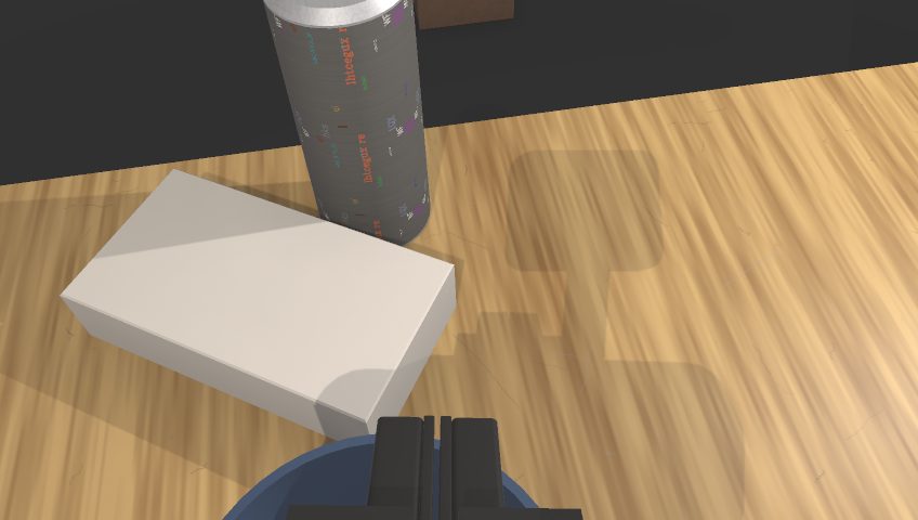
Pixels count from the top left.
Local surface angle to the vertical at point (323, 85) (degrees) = 0
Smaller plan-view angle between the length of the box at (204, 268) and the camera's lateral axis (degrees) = 24
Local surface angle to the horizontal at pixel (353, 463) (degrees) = 90
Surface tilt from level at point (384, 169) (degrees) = 90
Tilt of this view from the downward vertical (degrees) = 37
